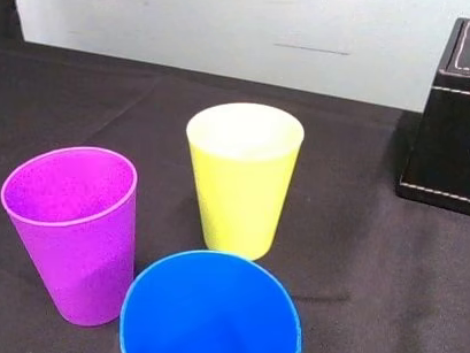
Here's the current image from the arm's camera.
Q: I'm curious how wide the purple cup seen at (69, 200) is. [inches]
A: Best guess: 2.1 in.
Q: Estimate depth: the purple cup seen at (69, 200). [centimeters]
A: 25.2 cm, roughly.
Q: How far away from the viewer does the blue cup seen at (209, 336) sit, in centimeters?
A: 18.6 cm or so.
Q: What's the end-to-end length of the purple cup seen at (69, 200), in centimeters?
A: My estimate is 9.3 cm.
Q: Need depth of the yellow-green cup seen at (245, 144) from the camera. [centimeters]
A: The yellow-green cup seen at (245, 144) sits about 28.2 cm away.
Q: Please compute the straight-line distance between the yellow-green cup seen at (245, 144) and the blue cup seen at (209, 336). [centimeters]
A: I get 13.6 cm.
